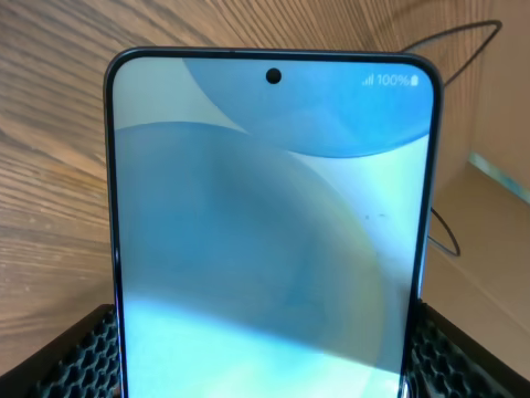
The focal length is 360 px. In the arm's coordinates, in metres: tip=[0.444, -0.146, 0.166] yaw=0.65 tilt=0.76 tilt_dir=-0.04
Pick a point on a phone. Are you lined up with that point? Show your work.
Phone: pixel (271, 144)
Spot straight below the gripper: (250, 326)
Offset right in the picture ~ 0.020 m
Offset up in the picture ~ 0.040 m
Picture right, in the arm's axes = (cos(yaw), sin(yaw)) = (cos(0.65), sin(0.65)) = (0.796, 0.605)
Picture up, in the arm's axes = (-sin(yaw), cos(yaw)) = (-0.605, 0.796)
Move = offset right * picture right + offset up * picture up = 0.020 * (0.796, 0.605) + 0.040 * (-0.605, 0.796) = (-0.008, 0.044) m
Goal = tip + move = (0.444, -0.146) + (-0.008, 0.044) = (0.436, -0.102) m
Length of the move = sqrt((-0.008)**2 + 0.044**2) = 0.045 m
Lined up (within 0.02 m)? 0.045 >= 0.02, so no
